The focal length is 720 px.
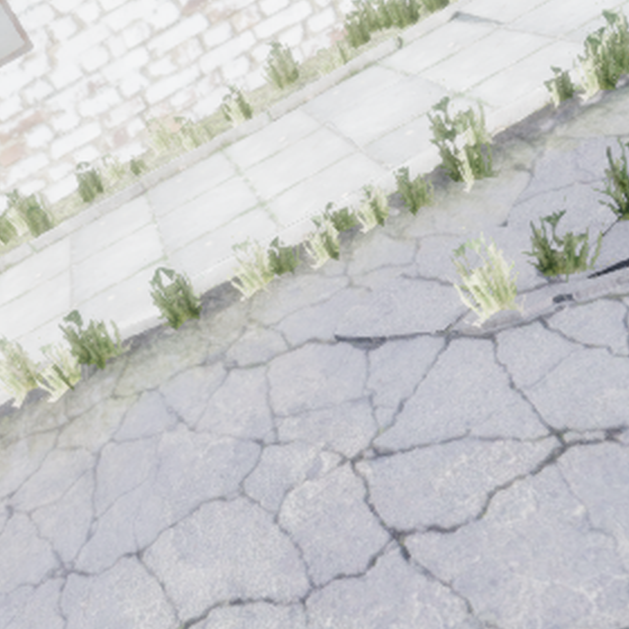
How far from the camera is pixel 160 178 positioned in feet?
26.9

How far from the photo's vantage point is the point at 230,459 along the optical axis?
393 centimetres

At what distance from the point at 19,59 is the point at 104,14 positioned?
1196 mm

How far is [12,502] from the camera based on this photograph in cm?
440

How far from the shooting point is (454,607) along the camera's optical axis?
2.79 metres

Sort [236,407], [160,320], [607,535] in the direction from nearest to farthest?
[607,535] < [236,407] < [160,320]

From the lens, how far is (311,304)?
15.9 ft

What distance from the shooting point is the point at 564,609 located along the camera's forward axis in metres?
2.64

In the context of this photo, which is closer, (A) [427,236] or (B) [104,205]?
(A) [427,236]

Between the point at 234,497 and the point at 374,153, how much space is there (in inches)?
145

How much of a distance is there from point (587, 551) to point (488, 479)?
0.51 m

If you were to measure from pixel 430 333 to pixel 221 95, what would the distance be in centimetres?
647

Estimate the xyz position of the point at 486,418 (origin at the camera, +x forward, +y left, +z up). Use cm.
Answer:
(348, -78, -49)

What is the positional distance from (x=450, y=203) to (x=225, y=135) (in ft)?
12.4

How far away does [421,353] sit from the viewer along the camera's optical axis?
4023 millimetres

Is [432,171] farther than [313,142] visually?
No

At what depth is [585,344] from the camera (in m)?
3.62

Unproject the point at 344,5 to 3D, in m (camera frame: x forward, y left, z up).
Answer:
(9.51, -0.34, 4.03)

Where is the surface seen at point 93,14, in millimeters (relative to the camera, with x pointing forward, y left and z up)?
(8596, 2755, 3697)

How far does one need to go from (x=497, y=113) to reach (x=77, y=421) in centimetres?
386

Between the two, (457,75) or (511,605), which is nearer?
(511,605)

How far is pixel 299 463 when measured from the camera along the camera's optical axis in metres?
3.70

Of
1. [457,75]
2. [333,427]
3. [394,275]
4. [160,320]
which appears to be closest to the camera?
[333,427]
